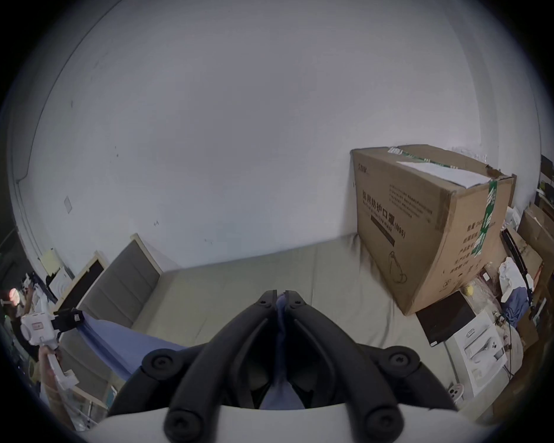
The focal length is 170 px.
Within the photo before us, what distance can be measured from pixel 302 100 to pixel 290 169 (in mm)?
343

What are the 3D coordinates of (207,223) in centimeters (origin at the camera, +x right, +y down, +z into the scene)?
(-41.8, 1.3, 95.0)

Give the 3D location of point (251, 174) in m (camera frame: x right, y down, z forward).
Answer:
(-0.127, -0.235, 0.816)

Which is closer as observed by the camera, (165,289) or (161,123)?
(161,123)

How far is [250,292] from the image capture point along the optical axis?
788mm

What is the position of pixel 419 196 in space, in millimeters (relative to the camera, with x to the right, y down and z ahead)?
(382, -68, 339)

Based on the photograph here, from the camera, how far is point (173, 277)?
1042mm

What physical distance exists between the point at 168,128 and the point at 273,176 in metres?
0.63

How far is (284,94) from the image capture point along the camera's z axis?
617mm

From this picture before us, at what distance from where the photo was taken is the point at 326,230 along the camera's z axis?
96.2cm

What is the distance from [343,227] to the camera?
3.124ft

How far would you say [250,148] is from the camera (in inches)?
29.57

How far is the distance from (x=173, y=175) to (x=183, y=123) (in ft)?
0.98

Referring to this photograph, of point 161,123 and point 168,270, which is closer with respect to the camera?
point 161,123

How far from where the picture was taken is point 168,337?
593 mm

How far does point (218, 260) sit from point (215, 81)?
1.06m

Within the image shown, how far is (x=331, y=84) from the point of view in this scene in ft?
1.88

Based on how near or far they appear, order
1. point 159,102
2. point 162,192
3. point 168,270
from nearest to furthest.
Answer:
point 159,102 → point 162,192 → point 168,270

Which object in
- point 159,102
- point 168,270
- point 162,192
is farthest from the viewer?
point 168,270

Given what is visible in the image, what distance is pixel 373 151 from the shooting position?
2.179 feet

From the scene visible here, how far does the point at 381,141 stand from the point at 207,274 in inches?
50.46

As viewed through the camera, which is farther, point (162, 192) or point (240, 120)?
point (162, 192)

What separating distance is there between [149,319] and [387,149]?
1.65 metres
